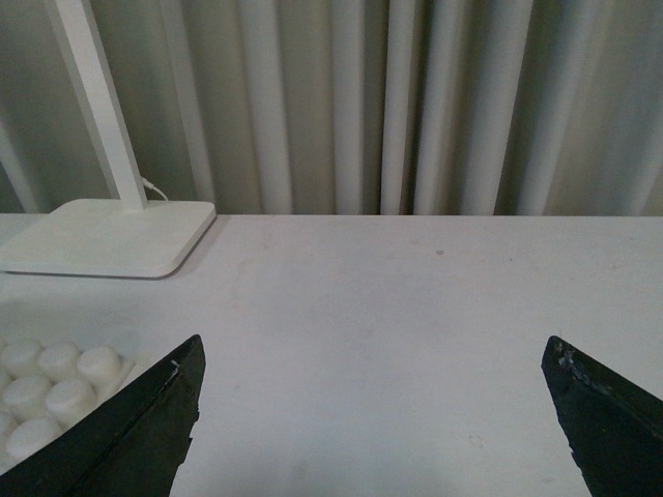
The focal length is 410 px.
A string stretched from the point at 518,176 to the point at 606,117 would measure 4.8 inches.
Between the point at 24,269 and the point at 463,224, the one that comes first in depth is the point at 24,269.
The distance from the camera to the point at 140,47 is 20.1 inches.
The point at 518,176 sits 21.6 inches from the camera.
The vector from the point at 198,53 to the point at 24,269 has a length of 12.5 inches.
In camera coordinates, the point at 606,117 has a depth of 20.1 inches.
